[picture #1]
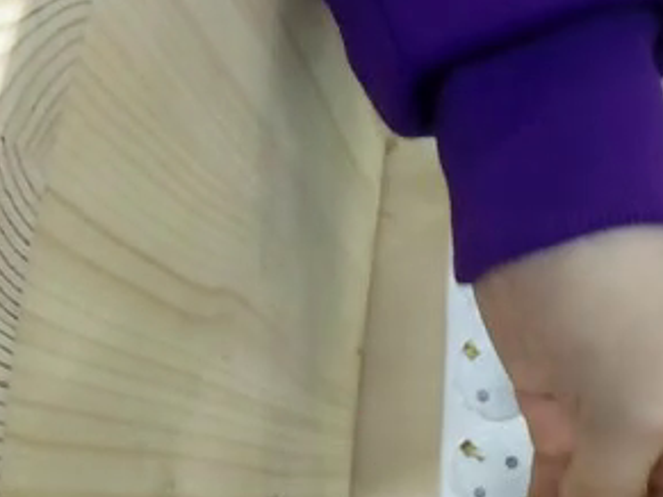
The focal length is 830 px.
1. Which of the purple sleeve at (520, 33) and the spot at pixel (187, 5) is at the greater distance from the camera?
the purple sleeve at (520, 33)
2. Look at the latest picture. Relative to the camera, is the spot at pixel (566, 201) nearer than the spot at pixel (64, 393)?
no
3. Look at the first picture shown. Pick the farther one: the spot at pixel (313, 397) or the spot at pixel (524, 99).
the spot at pixel (313, 397)
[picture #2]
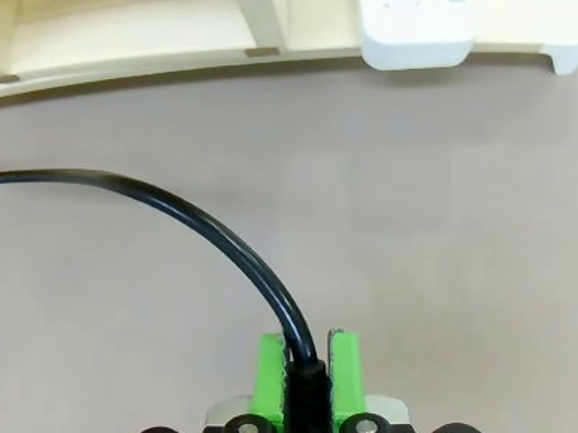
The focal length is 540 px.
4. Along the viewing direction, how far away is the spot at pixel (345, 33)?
330 millimeters
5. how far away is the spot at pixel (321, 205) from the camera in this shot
375 millimeters
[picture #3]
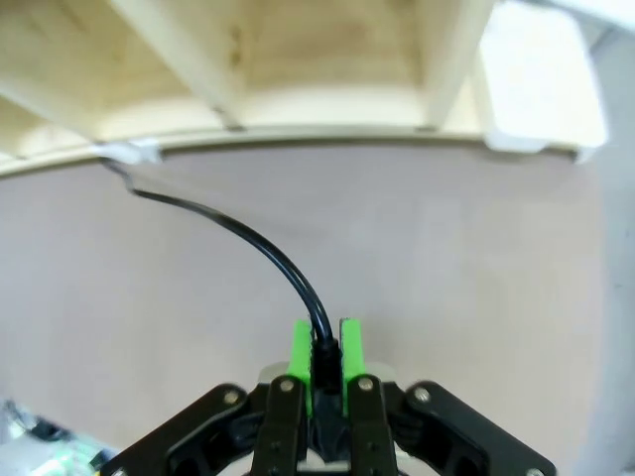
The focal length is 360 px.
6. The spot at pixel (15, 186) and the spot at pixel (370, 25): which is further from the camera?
the spot at pixel (15, 186)
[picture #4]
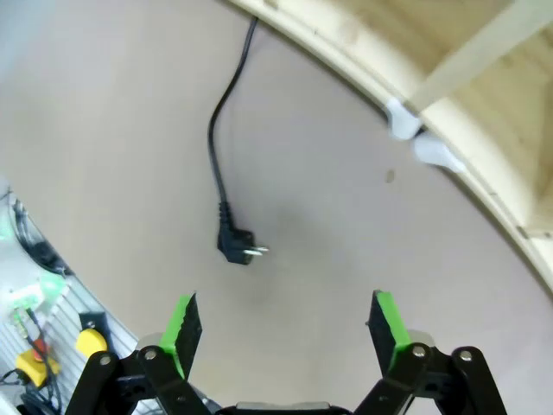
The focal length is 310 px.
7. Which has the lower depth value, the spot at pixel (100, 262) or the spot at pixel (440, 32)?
the spot at pixel (440, 32)
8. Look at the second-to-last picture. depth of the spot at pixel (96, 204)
432 millimeters
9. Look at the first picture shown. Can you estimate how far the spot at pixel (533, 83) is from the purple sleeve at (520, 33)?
14 millimeters
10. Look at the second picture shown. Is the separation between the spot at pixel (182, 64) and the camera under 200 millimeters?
no
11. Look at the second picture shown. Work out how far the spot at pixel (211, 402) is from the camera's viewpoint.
371 millimeters
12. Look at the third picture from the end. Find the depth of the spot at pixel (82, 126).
402 millimeters
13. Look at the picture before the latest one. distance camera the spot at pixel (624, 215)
338 millimeters
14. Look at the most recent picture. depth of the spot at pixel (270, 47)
344 millimeters
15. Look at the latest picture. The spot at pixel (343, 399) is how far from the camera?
345 millimeters
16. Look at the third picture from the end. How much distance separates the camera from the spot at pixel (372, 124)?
376 millimeters
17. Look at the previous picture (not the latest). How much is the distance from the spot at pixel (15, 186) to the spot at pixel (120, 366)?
391 millimeters
